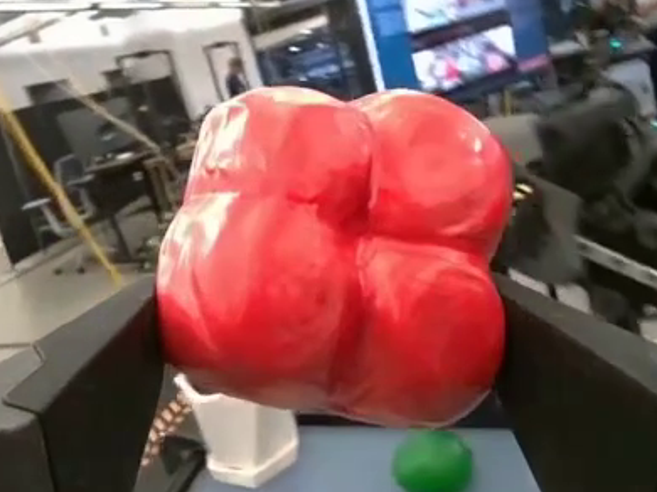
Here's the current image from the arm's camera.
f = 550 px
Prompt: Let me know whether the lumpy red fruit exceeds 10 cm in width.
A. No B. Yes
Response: A.

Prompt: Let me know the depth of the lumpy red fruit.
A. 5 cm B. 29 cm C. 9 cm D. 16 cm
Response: C.

